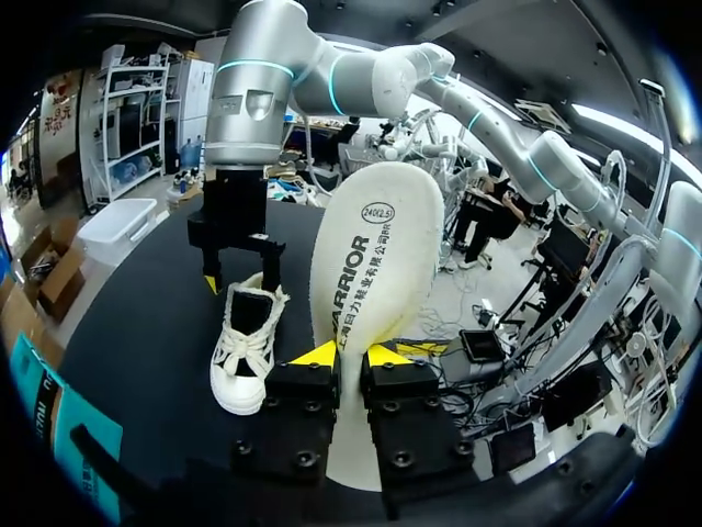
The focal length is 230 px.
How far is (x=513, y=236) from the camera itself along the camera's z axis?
12.066 feet

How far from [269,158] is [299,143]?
158.60 inches

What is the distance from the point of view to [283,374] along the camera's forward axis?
0.245ft

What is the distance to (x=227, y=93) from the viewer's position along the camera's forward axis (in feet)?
0.554

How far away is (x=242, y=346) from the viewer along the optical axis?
26.7 centimetres

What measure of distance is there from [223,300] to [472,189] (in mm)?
2331

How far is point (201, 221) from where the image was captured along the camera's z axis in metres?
0.212

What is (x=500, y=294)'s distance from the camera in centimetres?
205.9

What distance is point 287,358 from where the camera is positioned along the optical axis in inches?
13.60

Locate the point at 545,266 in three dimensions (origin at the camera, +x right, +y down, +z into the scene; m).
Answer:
(1.422, 0.060, 1.277)

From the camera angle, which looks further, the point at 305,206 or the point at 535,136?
the point at 535,136

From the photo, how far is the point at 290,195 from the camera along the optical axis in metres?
1.237

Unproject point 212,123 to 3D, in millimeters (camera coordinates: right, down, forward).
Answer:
(-152, -145, 185)

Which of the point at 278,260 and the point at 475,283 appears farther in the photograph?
the point at 475,283

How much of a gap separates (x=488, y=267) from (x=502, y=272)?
265 millimetres

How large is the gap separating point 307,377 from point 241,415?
28.3 centimetres

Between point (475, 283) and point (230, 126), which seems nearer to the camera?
point (230, 126)
